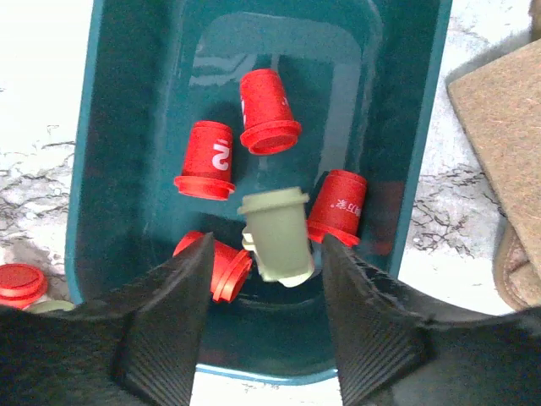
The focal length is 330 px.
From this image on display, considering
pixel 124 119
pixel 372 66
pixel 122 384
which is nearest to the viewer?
pixel 122 384

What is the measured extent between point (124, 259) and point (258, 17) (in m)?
0.175

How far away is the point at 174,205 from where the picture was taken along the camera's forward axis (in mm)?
224

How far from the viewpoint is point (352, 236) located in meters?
0.189

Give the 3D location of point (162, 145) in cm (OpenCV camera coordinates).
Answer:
(-7.3, -4.0, 22.0)

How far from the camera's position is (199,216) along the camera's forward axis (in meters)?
0.224

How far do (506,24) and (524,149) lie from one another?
0.082m

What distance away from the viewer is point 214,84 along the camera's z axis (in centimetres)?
21.7

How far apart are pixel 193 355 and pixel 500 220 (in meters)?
0.214

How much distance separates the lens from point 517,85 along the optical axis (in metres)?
0.198

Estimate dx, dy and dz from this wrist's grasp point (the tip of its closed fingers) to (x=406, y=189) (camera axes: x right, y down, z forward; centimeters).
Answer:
(6.8, -2.5, 0.6)

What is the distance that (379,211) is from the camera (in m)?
0.182

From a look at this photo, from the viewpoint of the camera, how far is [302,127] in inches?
8.51

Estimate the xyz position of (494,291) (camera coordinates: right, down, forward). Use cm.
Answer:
(15.2, 5.9, 22.5)

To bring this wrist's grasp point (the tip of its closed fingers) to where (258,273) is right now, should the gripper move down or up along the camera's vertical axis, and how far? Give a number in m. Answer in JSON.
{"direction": "down", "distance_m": 0.029}

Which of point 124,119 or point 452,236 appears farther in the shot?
point 452,236

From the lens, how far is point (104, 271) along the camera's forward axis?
0.608ft

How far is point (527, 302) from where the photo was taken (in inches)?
8.44

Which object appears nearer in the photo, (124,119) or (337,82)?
(124,119)

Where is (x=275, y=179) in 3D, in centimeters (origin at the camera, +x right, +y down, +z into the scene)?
(0.2, -1.7, 22.0)

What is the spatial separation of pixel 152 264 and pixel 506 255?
0.236m

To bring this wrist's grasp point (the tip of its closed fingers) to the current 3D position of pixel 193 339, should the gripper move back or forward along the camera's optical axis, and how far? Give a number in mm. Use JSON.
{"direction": "back", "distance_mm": 36}

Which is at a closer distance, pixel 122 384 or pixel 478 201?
pixel 122 384

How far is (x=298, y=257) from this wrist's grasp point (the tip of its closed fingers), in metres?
0.045

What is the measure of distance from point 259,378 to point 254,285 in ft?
0.229

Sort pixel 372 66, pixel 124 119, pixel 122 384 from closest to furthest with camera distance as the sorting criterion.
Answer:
pixel 122 384 < pixel 124 119 < pixel 372 66

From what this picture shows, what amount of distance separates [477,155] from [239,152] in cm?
15.6
